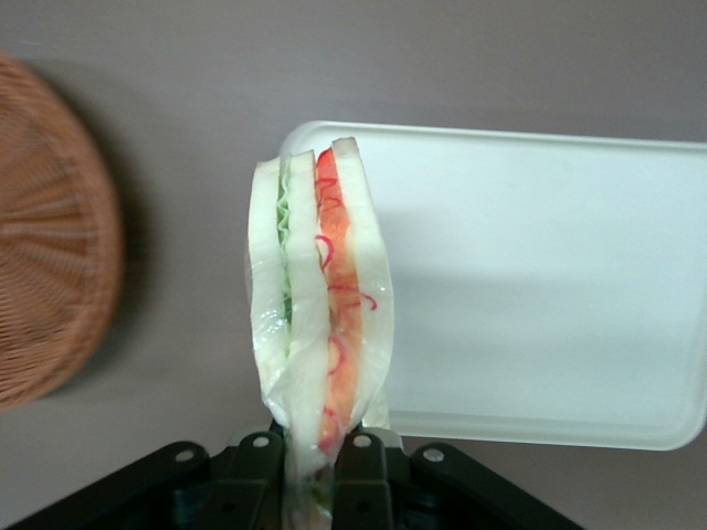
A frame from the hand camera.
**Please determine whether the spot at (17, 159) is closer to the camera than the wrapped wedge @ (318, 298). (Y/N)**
N

